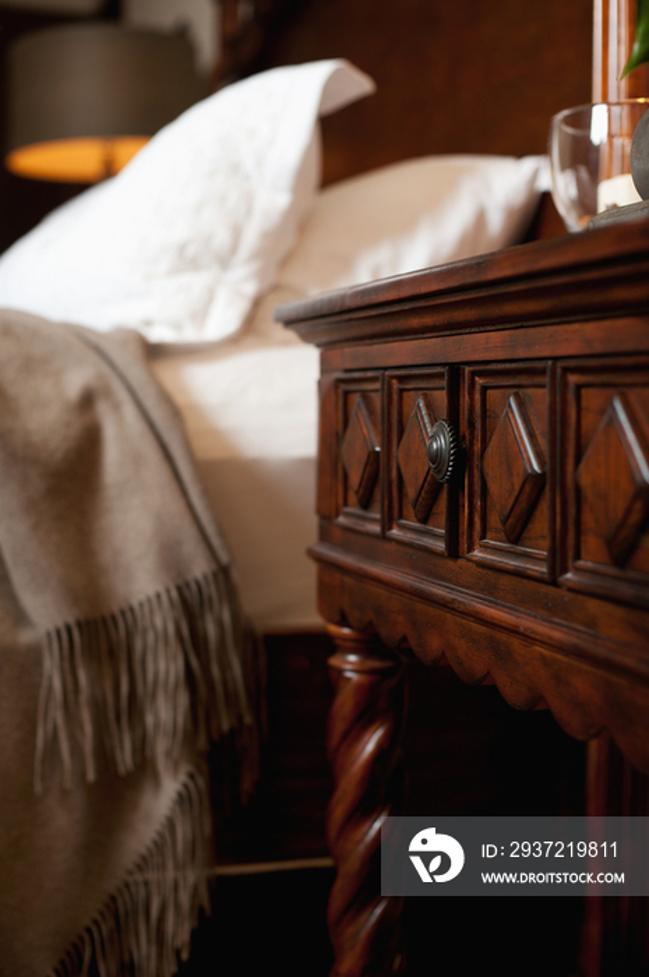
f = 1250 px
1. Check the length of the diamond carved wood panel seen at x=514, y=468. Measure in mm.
116
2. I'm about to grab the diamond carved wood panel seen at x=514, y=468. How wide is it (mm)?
48
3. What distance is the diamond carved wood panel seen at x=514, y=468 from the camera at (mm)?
955
